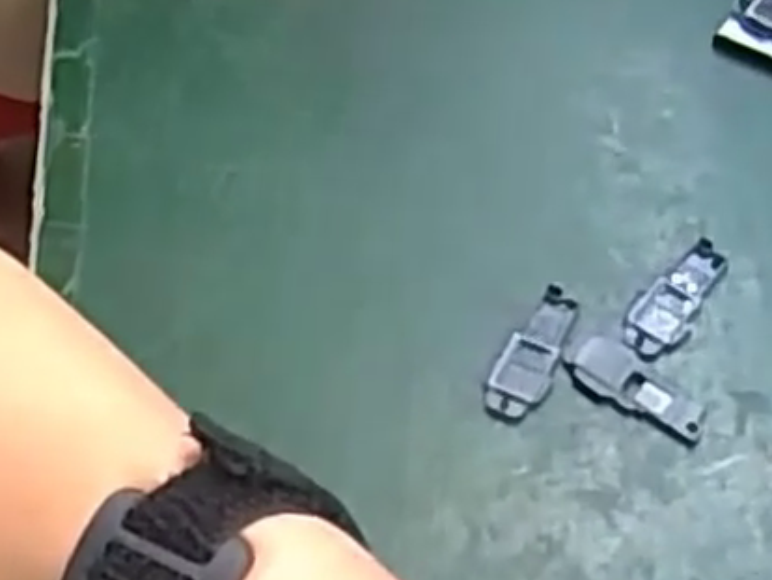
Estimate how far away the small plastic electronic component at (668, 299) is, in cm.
35.8
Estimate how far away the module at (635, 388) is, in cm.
34.2
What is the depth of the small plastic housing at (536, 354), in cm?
34.9
